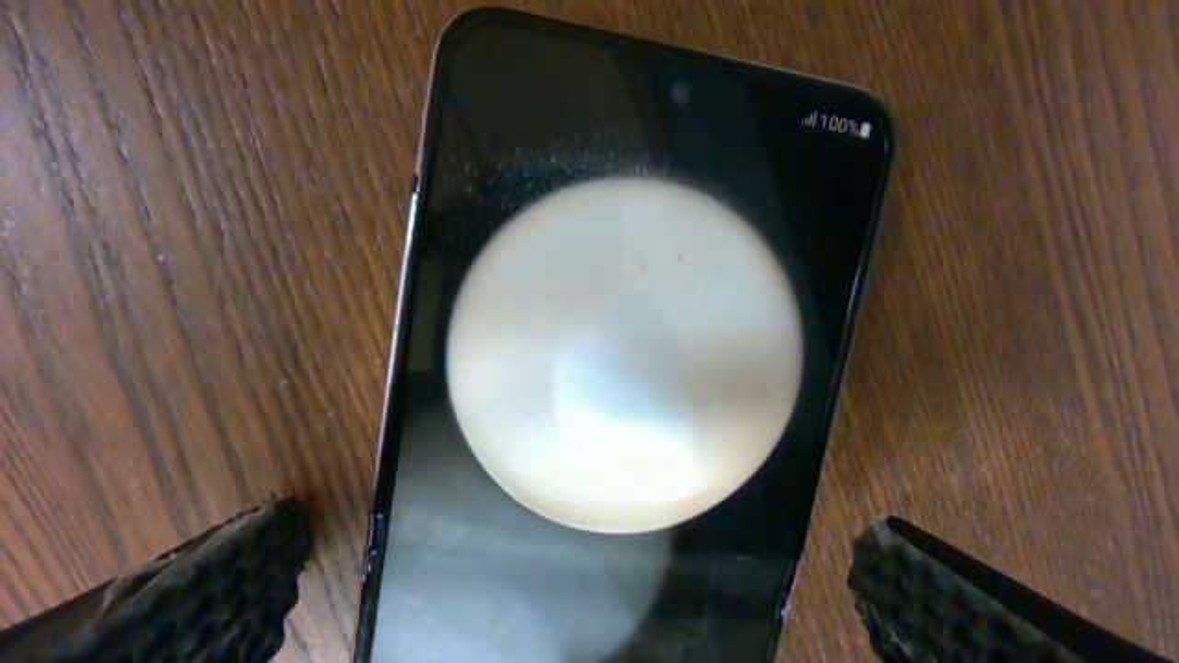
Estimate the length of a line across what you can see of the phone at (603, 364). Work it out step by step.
Physical span ~ 7.3 cm
Opposite edges: (394, 328), (835, 404)
Span in the image = sqrt((835 - 394)**2 + (404 - 328)**2) = 448 px
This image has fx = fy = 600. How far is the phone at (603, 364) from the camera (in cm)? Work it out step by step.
Distance from the camera = focal length * physical span / span in the image = 600 * 7.3 / 448 = 9.8 cm
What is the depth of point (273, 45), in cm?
9.0
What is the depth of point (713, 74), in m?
0.091
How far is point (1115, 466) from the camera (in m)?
0.117
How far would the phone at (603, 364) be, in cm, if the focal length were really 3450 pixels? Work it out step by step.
Distance from the camera = focal length * physical span / span in the image = 3450 * 7.3 / 448 = 56.2 cm
